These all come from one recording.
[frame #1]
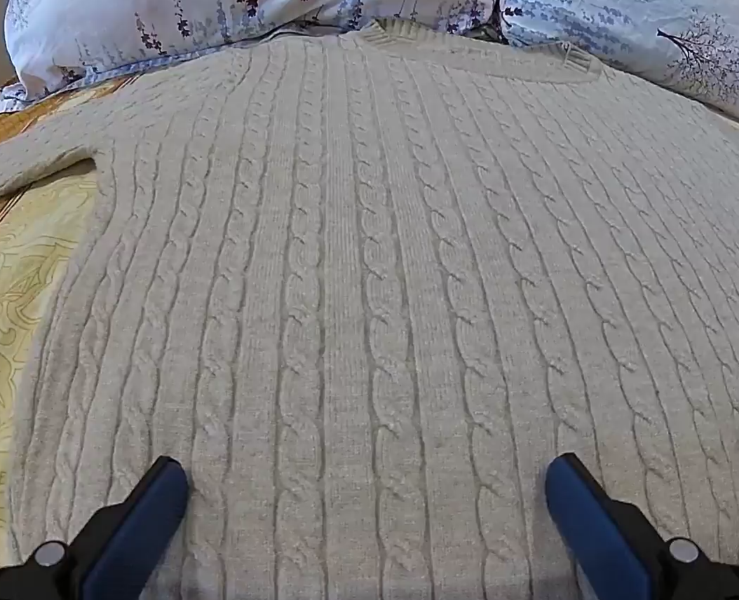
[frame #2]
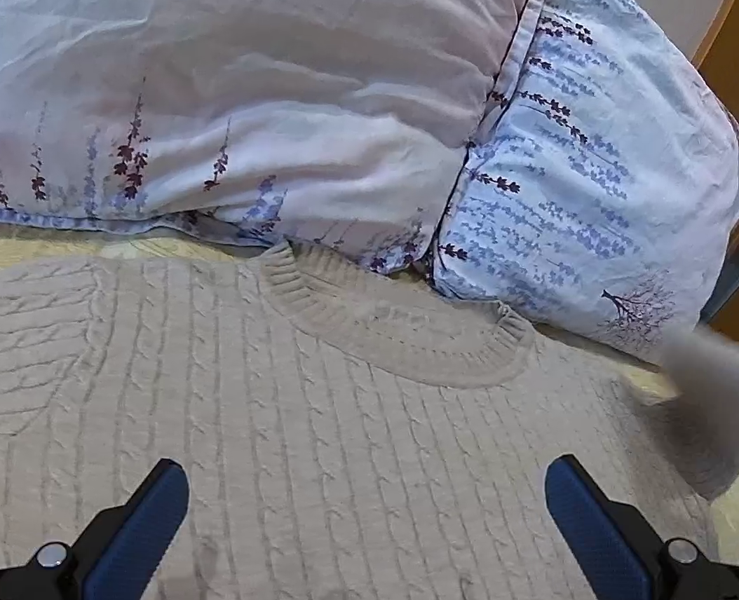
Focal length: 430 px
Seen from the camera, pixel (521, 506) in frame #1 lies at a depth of 100 mm.
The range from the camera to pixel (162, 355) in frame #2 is 192 mm.
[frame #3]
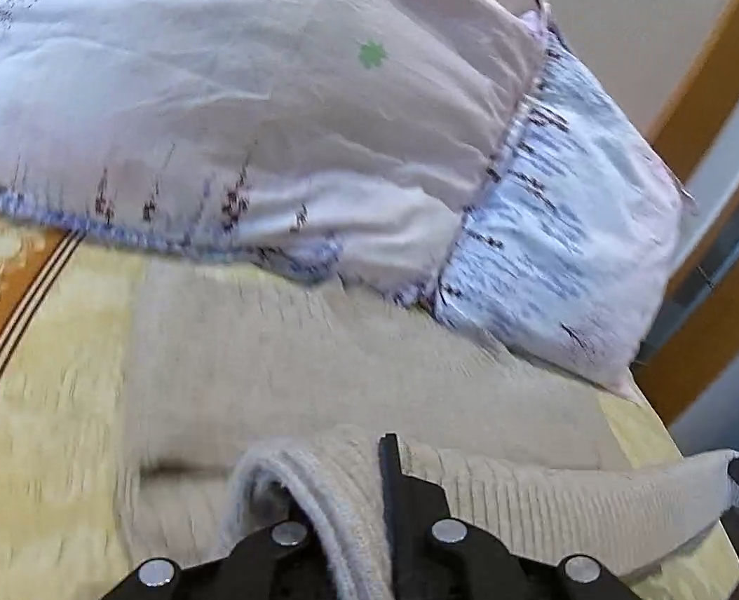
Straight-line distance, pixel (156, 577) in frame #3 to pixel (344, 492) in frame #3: 44 mm.
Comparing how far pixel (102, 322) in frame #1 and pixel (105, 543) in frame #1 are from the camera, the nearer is pixel (105, 543) in frame #1.
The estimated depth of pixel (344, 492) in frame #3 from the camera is 86 mm.
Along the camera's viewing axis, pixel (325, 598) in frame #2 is 136 mm out.
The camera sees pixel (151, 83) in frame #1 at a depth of 283 mm.
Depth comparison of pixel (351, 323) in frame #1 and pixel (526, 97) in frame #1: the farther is pixel (526, 97) in frame #1.
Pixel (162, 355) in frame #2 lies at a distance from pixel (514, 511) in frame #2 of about 202 mm.
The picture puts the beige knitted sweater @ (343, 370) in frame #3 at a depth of 310 mm.
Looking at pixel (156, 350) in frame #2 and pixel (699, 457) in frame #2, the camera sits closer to pixel (156, 350) in frame #2.
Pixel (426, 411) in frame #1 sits 118 mm from the camera.
